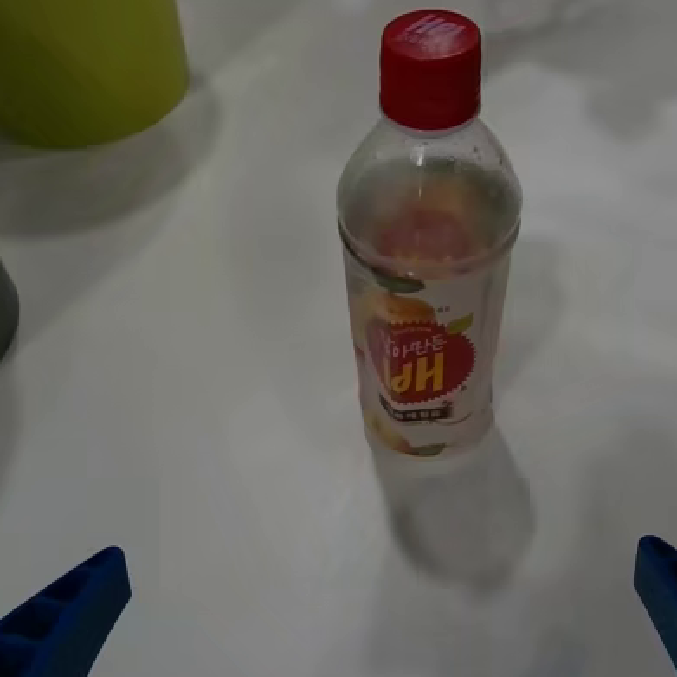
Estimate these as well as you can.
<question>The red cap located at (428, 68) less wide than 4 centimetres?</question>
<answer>yes</answer>
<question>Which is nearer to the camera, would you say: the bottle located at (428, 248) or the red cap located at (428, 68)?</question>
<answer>the red cap</answer>
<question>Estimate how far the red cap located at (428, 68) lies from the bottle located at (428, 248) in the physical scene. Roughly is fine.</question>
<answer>approx. 6 centimetres</answer>
